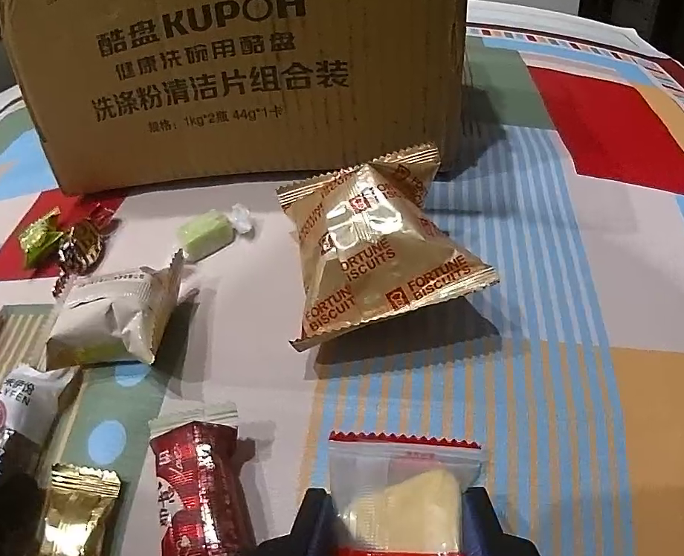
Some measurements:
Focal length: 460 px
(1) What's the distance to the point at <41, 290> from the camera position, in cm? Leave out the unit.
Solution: 20.6
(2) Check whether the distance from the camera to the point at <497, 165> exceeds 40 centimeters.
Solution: no
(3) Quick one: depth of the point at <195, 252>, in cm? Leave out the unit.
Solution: 19.5
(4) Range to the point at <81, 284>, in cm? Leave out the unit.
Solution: 15.9
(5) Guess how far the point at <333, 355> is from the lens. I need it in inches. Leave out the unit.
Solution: 6.1
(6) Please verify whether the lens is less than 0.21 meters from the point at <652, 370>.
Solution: yes
